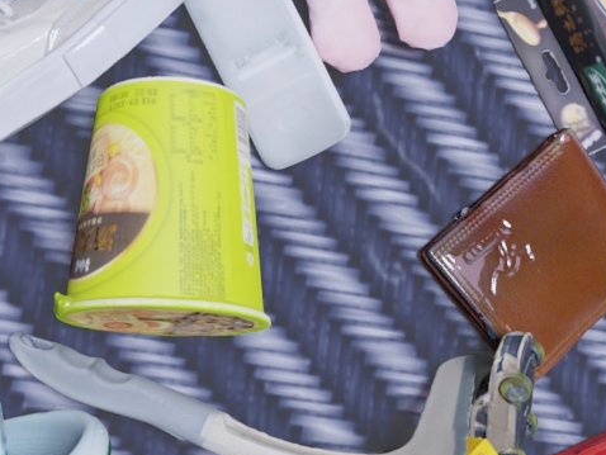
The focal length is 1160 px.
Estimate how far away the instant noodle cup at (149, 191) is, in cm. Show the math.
Edge pixels: (162, 77), (162, 337)
True span ≈ 13.7 cm
Apparent span = 337 - 77 = 260 px
Distance from the camera = focal length · true span / apparent span = 1160 · 13.7 / 260 = 61.1 cm
